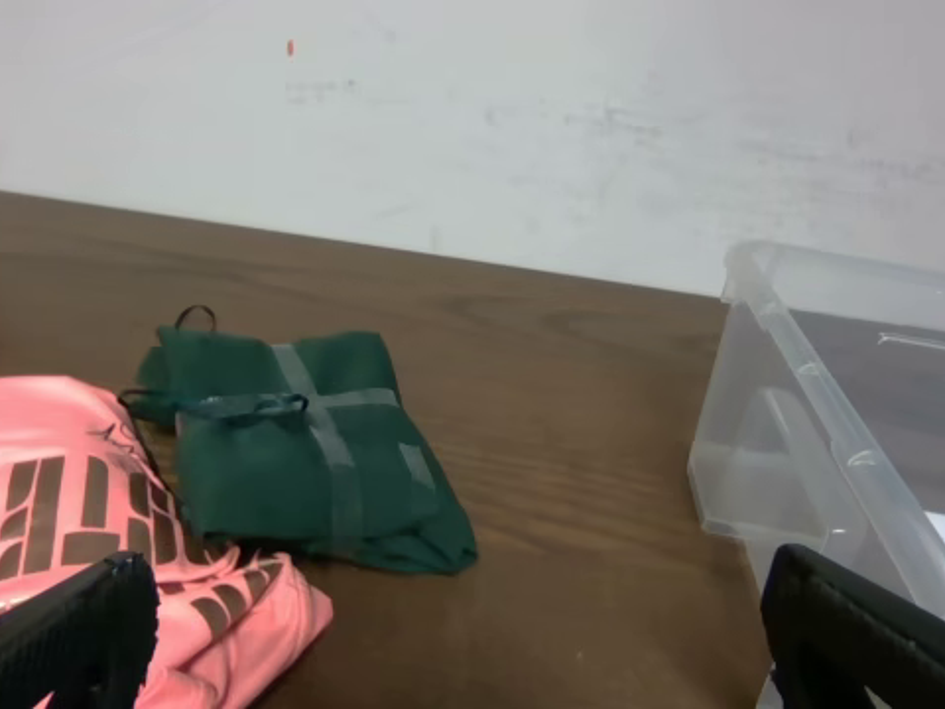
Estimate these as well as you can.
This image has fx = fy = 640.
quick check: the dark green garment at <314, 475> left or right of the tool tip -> Left.
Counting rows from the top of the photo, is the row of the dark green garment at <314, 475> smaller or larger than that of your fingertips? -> Smaller.
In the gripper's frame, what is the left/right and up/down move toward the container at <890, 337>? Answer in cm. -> Right by 24.5cm, down by 7.3cm.
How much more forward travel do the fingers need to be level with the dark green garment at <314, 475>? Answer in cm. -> 15.3cm.
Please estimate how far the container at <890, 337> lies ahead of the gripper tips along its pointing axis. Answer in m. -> 0.250m.
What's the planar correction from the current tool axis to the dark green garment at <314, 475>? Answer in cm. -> Left by 5.7cm, down by 9.5cm.
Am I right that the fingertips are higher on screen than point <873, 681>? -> Yes.
